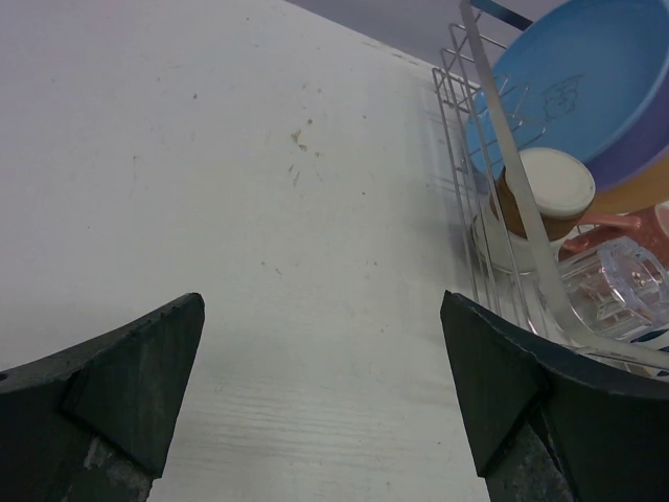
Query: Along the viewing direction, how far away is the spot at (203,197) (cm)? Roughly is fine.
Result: About 30 centimetres.
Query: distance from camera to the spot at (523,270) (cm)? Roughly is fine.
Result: Somewhere near 34 centimetres.
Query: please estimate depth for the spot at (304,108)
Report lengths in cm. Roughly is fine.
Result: About 40 centimetres from the camera.
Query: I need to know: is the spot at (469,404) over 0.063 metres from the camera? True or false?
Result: True
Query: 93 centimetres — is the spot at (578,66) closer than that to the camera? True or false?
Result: True
